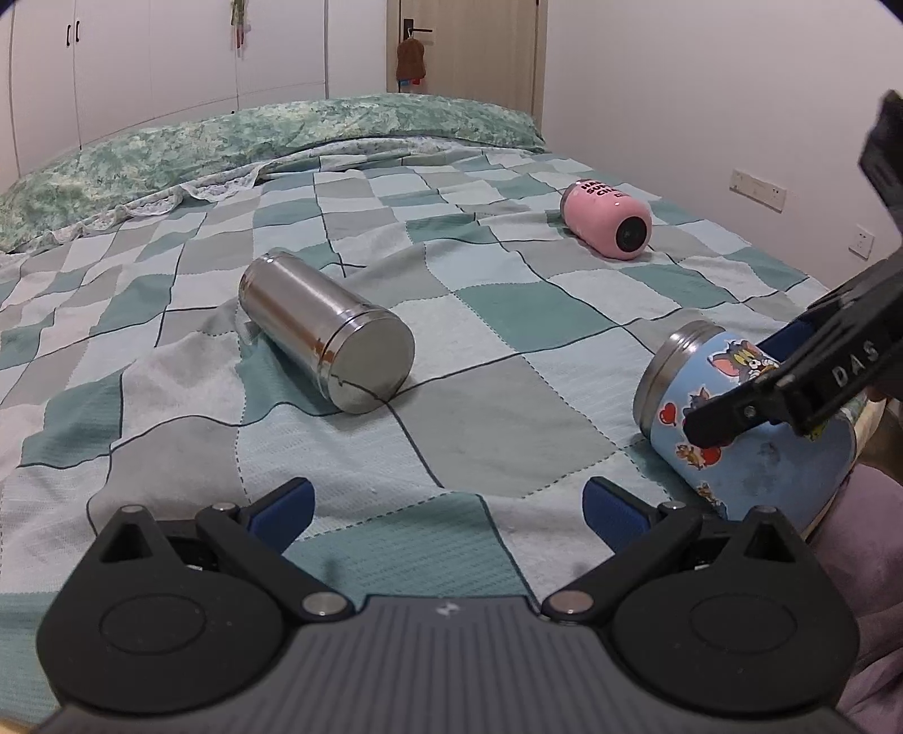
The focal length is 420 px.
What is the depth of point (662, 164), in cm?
152.2
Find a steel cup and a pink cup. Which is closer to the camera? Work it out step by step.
Steel cup: at (326, 332), depth ≈ 22.7 cm
Pink cup: at (607, 217), depth ≈ 42.7 cm
Depths: 22.7 < 42.7
Closer to the camera: steel cup
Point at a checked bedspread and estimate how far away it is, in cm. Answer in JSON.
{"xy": [486, 418], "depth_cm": 24.3}
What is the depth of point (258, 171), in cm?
71.3
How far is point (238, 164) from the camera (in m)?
0.73
